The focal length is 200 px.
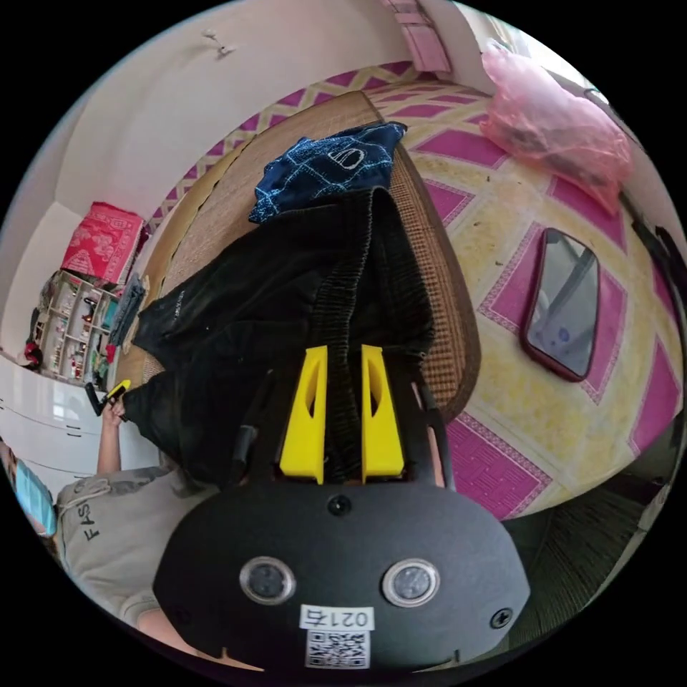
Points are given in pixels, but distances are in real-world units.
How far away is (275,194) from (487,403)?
0.550m

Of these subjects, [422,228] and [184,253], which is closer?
[422,228]

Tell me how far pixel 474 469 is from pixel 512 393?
10.1 centimetres

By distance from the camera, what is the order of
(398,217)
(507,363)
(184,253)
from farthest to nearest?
(184,253), (398,217), (507,363)

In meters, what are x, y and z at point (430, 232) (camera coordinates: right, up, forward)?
(0.128, 0.177, 0.264)

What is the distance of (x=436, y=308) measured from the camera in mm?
238

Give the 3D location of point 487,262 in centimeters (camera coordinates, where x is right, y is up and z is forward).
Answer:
(20.0, 12.3, 23.2)

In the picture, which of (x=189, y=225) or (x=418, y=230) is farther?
(x=189, y=225)

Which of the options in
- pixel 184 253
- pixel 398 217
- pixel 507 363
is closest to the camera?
pixel 507 363

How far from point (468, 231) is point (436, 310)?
0.508 feet

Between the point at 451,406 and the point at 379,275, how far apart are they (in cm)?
18.3

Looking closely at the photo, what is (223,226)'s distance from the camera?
0.570m

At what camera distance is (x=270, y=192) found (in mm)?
360

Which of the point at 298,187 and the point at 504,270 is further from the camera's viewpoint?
the point at 298,187

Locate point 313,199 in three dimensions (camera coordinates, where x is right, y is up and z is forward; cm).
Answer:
(-5.9, 26.9, 30.3)

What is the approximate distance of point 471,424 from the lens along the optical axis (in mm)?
203

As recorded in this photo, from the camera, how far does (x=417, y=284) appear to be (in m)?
0.235

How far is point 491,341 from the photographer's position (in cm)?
21.3

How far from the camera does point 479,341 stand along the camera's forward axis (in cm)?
21.0

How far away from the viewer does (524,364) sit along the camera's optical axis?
0.621 ft

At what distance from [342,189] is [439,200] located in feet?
0.565

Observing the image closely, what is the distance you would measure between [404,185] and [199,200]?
4.837 ft

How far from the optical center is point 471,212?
254mm
